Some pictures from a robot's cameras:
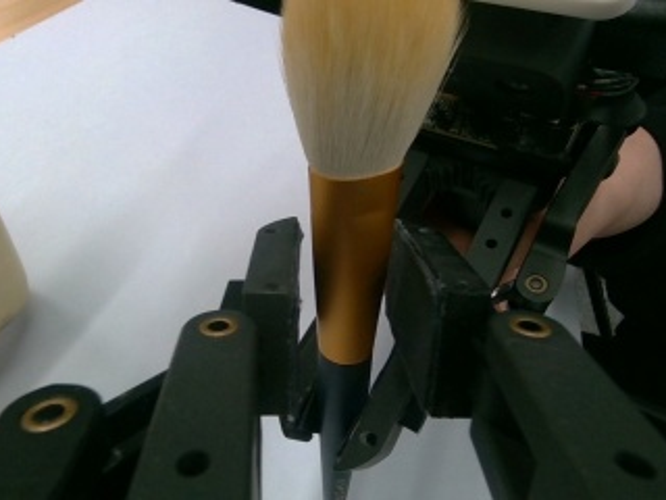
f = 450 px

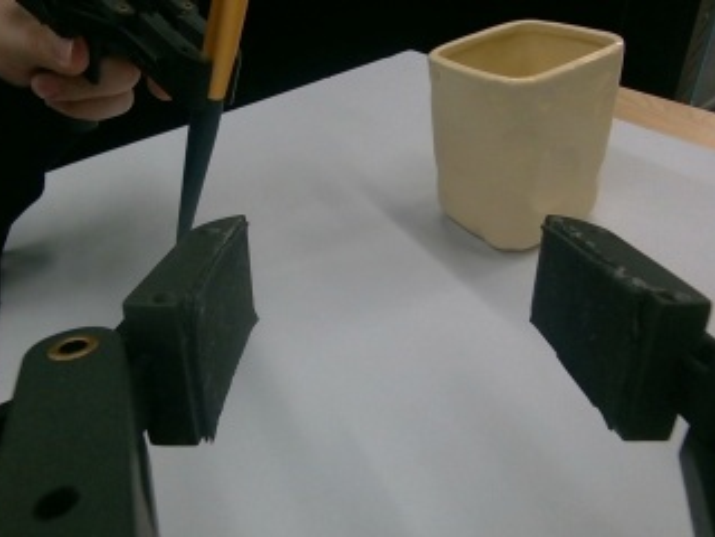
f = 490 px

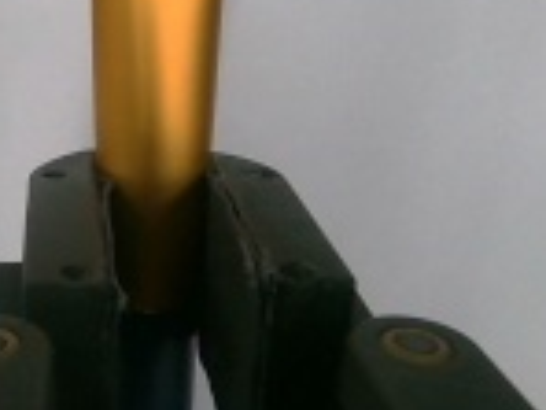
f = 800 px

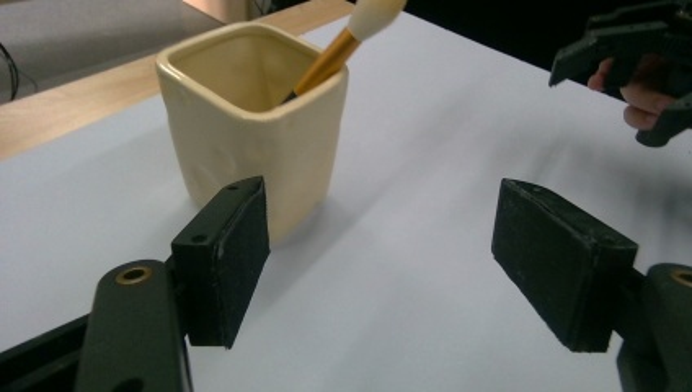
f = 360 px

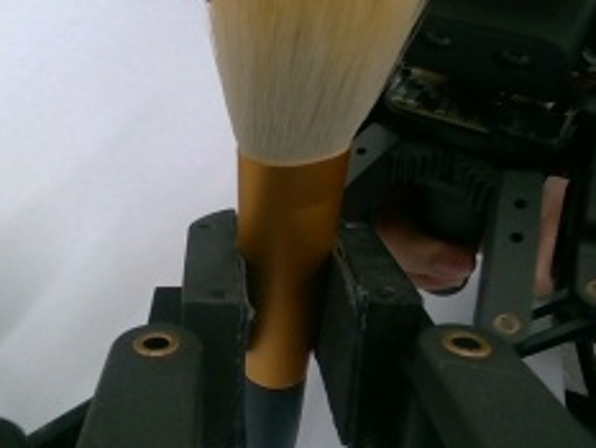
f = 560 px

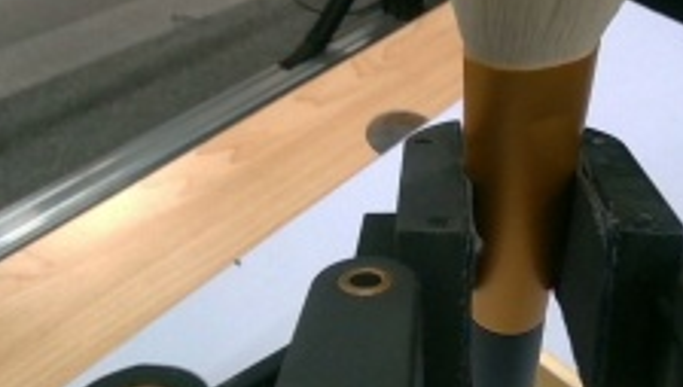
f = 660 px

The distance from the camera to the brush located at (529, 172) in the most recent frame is 3.4 in.
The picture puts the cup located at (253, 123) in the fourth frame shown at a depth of 6.3 in.
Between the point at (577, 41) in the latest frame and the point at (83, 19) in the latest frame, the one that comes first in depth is the point at (577, 41) in the latest frame.
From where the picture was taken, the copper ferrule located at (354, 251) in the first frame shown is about 3.5 in away.
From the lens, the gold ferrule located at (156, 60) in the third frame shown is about 3.2 in away.
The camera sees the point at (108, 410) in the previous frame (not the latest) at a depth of 2.3 in.
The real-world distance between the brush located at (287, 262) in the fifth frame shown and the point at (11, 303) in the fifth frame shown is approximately 8.3 in.
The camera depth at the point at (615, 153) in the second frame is 14.6 in.
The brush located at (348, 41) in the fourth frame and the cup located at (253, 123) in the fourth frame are 2.8 in apart.
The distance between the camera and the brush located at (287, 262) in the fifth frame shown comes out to 3.6 in.
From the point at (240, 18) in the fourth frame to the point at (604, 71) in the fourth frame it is 76.8 in.
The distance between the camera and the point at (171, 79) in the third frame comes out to 3.2 in.
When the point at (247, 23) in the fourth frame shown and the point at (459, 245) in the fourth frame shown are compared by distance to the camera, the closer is the point at (247, 23) in the fourth frame shown.
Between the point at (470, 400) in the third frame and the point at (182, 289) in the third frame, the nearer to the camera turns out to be the point at (470, 400) in the third frame.
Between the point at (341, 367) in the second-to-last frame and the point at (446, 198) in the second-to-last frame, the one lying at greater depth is the point at (446, 198) in the second-to-last frame.
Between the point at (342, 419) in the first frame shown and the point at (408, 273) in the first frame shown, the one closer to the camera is the point at (408, 273) in the first frame shown.
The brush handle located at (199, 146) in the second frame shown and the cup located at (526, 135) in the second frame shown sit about 6.3 in from each other.
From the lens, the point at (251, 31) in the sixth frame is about 66.7 in away.
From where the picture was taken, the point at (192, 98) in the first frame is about 14.5 in away.
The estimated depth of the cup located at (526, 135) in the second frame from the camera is 9.6 in.
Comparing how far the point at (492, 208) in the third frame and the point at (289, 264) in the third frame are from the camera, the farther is the point at (492, 208) in the third frame.
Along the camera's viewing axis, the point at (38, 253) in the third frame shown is 3.0 in out.
